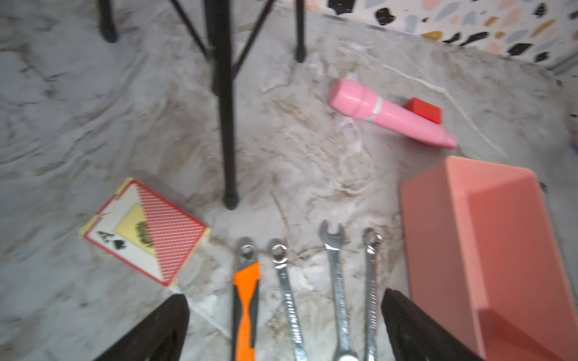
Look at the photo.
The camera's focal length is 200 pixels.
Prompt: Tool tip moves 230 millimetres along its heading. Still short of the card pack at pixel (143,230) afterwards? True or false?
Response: false

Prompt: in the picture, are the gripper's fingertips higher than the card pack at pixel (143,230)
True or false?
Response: False.

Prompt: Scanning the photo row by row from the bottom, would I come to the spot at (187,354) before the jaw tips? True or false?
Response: True.

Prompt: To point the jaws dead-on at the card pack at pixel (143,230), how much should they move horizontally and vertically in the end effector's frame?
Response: The alignment correction needed for the card pack at pixel (143,230) in gripper coordinates is 138 millimetres left and 36 millimetres down.

